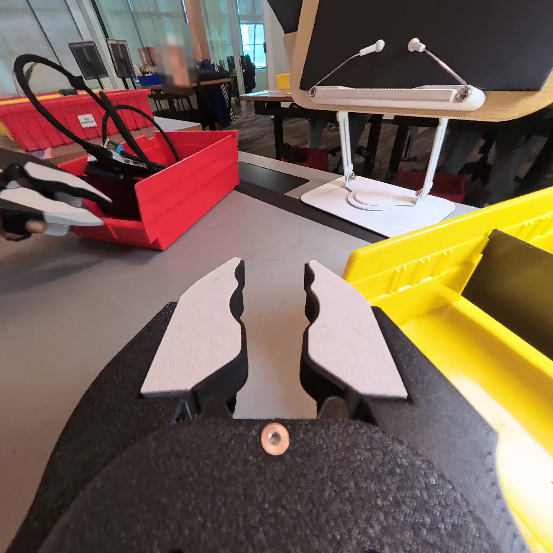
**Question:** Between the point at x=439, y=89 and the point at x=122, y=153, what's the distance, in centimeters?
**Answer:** 43.8 centimeters

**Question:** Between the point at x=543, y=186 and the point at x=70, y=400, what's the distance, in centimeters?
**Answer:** 297.3 centimeters

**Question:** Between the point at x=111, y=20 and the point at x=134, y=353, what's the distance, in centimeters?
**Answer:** 793.0 centimeters

